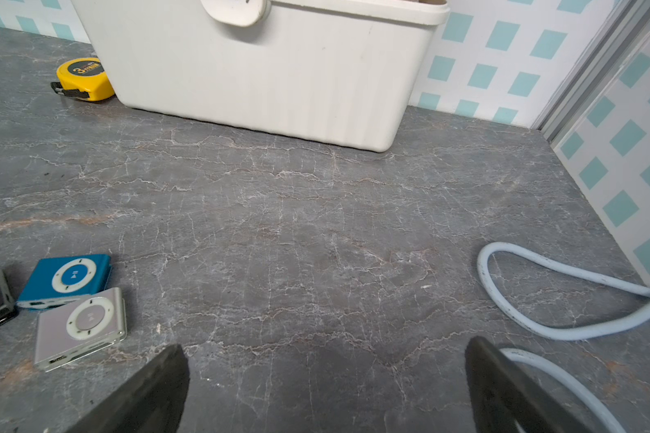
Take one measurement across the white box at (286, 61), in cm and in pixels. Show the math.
Physical size ≈ 30.3 cm
Endpoints: (101, 61), (422, 61)
Size in the image = 422 − 101 = 321 px
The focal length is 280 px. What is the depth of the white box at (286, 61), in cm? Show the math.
Depth = focal length × physical size / size in the image = 280 × 30.3 / 321 = 26.4 cm
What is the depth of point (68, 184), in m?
0.234
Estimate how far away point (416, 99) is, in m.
0.425
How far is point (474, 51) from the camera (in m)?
0.375
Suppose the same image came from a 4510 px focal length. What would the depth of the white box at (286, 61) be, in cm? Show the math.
Depth = focal length × physical size / size in the image = 4510 × 30.3 / 321 = 425.7 cm
